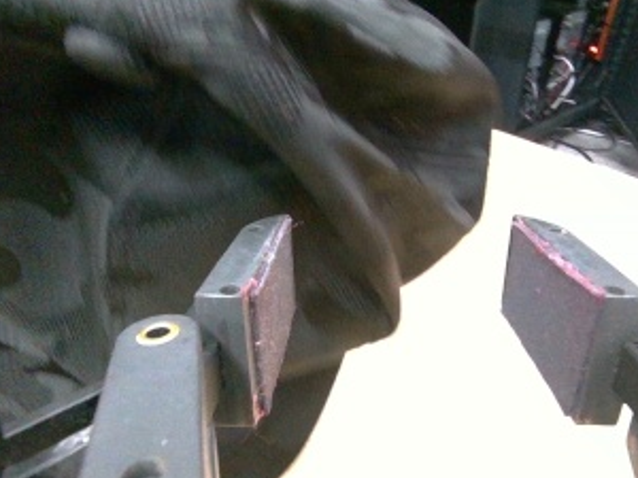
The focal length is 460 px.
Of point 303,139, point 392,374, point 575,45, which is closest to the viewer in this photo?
point 303,139

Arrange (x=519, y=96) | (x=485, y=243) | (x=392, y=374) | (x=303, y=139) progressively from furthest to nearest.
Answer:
(x=519, y=96) > (x=485, y=243) > (x=392, y=374) > (x=303, y=139)

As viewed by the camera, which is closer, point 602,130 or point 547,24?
point 547,24

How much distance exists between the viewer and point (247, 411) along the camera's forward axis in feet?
0.255

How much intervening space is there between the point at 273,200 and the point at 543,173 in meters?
0.397

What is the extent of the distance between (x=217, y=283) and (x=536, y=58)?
1845mm

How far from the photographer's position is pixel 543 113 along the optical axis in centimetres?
165.3

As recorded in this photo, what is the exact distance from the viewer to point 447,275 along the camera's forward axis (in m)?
0.355

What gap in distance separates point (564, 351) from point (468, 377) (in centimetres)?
22.0

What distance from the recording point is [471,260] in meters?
0.365

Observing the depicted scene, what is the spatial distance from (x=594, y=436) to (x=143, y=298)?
0.795ft

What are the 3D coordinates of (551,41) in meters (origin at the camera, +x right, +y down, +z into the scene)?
(0.840, -0.714, 1.581)

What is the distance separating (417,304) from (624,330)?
0.883ft

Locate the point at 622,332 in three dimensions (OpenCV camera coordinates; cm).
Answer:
(4.8, 1.5, 6.9)

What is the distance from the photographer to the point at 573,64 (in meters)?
1.705

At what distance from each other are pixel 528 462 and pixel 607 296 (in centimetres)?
21.3

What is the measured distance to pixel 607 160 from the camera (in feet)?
5.258

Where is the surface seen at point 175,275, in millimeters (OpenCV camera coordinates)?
(-49, 13, 166)

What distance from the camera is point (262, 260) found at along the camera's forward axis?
0.085 meters

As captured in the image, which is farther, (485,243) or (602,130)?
(602,130)

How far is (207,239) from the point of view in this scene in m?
0.158

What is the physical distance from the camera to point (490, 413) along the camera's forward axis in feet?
0.858

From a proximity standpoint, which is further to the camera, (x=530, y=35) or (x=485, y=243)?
(x=530, y=35)
